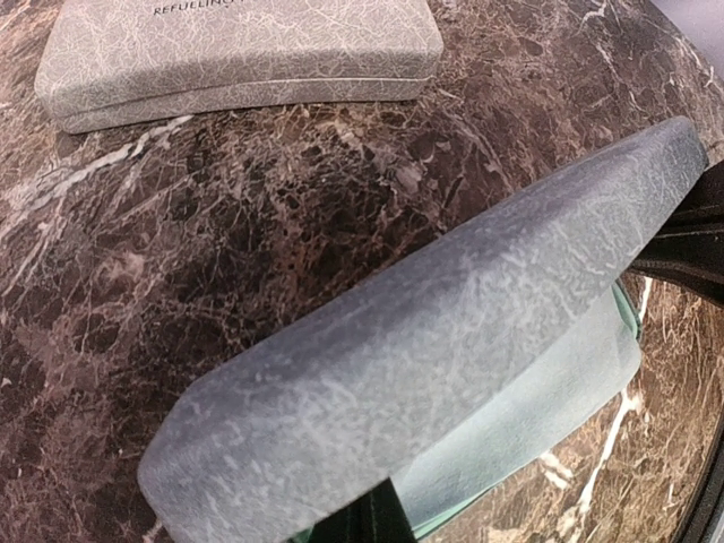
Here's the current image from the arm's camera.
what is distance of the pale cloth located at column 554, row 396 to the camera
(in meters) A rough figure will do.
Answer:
~0.13m
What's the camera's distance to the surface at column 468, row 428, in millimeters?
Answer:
~123mm
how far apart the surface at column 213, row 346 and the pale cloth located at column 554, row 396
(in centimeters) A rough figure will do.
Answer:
~13cm
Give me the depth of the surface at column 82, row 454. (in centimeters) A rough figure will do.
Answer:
~10cm
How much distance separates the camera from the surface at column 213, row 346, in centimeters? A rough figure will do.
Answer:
~12cm
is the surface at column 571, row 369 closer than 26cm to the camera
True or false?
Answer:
True
